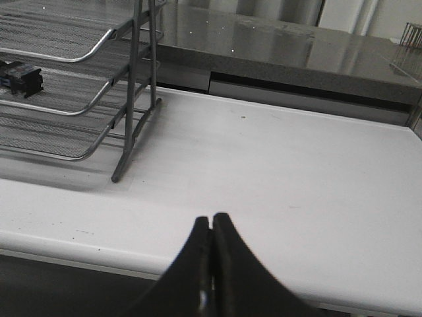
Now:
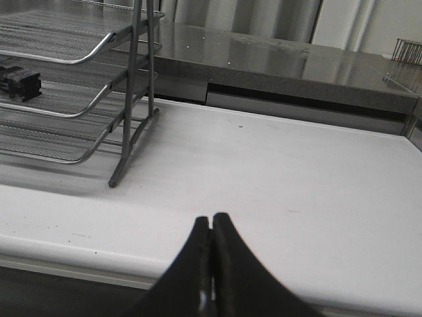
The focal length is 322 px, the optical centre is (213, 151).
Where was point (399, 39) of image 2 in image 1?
[408, 24]
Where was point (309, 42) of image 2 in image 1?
[316, 25]
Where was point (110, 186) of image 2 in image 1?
[113, 181]
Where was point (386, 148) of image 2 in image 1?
[389, 139]
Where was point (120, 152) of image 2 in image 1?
[122, 146]
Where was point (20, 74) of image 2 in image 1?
[21, 70]
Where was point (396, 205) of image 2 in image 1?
[397, 201]
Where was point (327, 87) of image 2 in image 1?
[332, 77]
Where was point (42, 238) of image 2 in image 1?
[47, 234]
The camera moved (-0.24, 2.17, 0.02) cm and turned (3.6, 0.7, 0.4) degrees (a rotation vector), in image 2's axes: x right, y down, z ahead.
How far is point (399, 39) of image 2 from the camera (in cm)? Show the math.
Same point in image 1: (408, 24)
Lens distortion: small
Corrected for the turn = (408, 24) rotated by (-3.6, -0.7, -0.4) degrees = (398, 46)
Parallax in y = 46 - 39 = 7 px, too small to triangulate
Estimated depth ≈ 110.7 cm
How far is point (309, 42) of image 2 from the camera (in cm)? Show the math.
Same point in image 1: (316, 25)
Lens distortion: small
Corrected for the turn = (316, 25) rotated by (-3.6, -0.7, -0.4) degrees = (309, 48)
Parallax in y = 48 - 42 = 6 px, too small to triangulate
Estimated depth ≈ 116.3 cm
